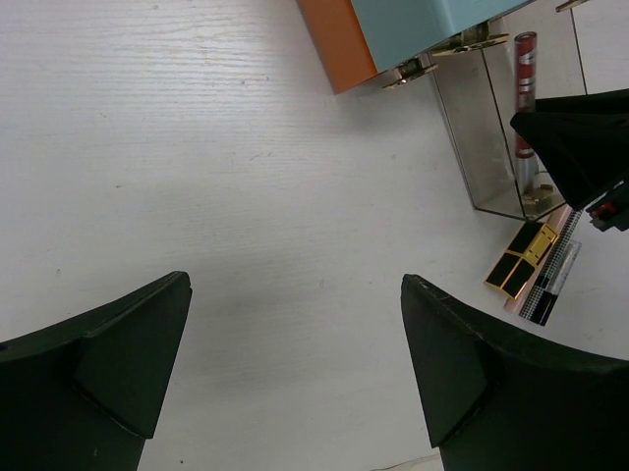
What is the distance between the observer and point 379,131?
1.027ft

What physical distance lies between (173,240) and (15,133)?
12.2 cm

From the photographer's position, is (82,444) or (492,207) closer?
(82,444)

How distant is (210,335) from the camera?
309 mm

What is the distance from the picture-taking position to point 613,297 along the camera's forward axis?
0.41 metres

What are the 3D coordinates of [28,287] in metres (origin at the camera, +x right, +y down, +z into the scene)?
(-0.197, 0.035, 0.270)

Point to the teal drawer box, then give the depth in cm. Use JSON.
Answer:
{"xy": [423, 20], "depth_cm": 17.0}

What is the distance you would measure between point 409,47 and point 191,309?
0.770ft

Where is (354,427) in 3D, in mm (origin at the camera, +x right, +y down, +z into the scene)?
(44, 176, 359)

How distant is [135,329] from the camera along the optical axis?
10.5 cm

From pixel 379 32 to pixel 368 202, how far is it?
0.470ft

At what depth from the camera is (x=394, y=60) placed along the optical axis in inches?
8.02

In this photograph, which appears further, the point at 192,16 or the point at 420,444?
the point at 420,444

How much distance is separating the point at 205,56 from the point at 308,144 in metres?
0.10

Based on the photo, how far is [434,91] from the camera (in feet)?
1.04

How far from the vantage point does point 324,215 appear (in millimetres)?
315

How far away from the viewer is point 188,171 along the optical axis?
0.927 feet

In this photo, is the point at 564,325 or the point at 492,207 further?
the point at 564,325
